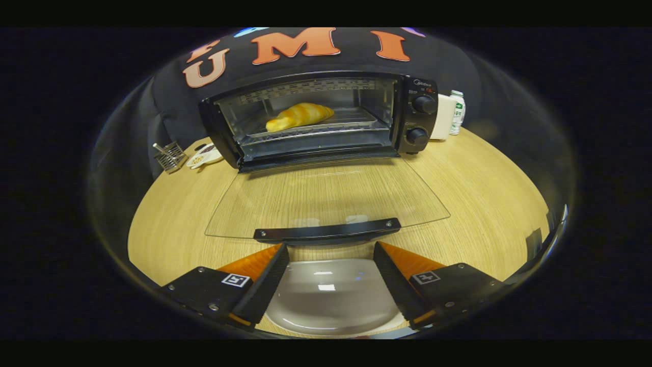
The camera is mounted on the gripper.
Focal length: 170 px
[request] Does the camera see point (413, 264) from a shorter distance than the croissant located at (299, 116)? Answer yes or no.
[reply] yes
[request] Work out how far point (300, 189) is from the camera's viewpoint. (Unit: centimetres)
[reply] ~25.7 cm
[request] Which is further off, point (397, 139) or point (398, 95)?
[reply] point (397, 139)
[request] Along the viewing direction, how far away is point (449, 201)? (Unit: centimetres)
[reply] ~21.6 cm
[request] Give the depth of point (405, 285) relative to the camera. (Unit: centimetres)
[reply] ~7.6 cm
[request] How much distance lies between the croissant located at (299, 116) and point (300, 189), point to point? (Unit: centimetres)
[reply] ~16.3 cm
